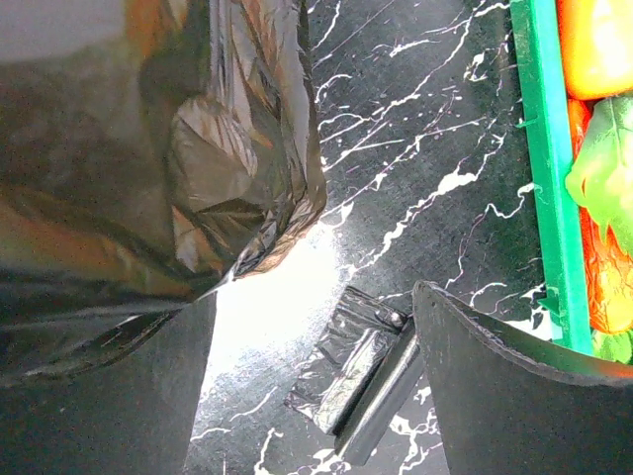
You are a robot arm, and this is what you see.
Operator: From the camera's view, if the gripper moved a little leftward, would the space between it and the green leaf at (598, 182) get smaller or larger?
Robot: Larger
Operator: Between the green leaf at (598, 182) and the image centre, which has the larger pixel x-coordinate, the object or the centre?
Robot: The object
